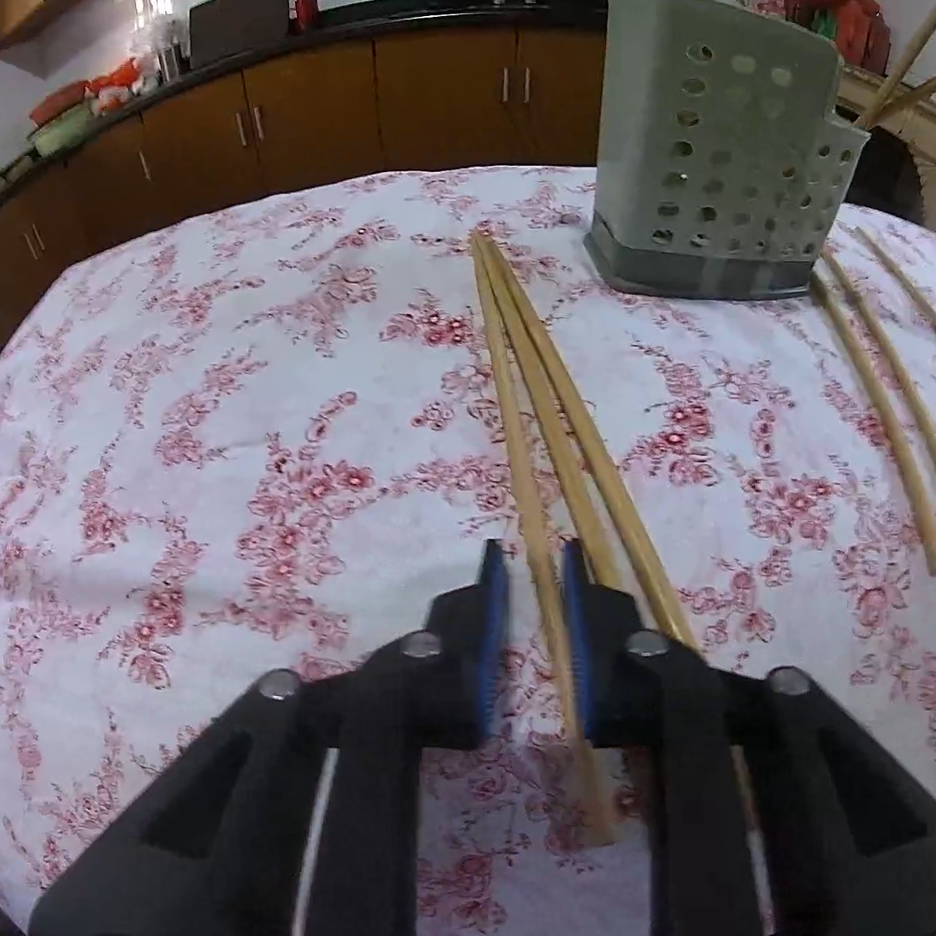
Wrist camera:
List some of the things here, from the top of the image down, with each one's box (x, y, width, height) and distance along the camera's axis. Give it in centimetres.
1. wooden cabinet: [375, 28, 147, 142]; 101.0 cm
2. wooden cabinet: [517, 28, 89, 137]; 98.6 cm
3. wooden cabinet: [243, 40, 141, 153]; 97.0 cm
4. wooden cabinet: [143, 73, 120, 151]; 91.9 cm
5. wooden chopstick: [472, 236, 142, 609]; 13.7 cm
6. wooden chopstick: [481, 236, 216, 412]; 12.3 cm
7. wooden chopstick: [482, 243, 140, 347]; 13.8 cm

